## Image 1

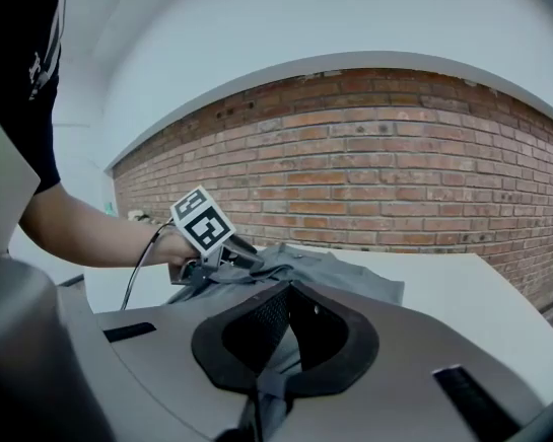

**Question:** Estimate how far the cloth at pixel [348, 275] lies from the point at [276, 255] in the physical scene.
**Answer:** 9.8 inches

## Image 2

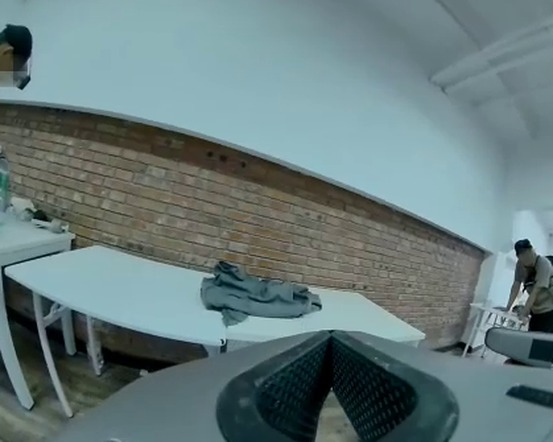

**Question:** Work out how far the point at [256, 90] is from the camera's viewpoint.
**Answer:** 40.2 inches

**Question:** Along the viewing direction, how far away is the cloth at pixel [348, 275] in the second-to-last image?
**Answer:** 14.1 inches

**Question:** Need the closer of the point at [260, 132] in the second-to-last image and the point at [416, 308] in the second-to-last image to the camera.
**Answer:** the point at [416, 308] in the second-to-last image

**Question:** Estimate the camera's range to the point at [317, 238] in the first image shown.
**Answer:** 24.5 inches

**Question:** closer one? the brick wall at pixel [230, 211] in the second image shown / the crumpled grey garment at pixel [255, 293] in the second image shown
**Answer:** the crumpled grey garment

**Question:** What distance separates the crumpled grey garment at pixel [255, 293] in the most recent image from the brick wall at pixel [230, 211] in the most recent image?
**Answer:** 20.3 inches

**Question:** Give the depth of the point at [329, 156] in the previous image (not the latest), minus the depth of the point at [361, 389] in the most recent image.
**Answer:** 17.7 inches

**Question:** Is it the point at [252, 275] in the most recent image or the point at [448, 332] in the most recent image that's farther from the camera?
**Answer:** the point at [448, 332] in the most recent image

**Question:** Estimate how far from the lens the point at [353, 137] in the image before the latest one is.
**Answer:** 18.2 inches

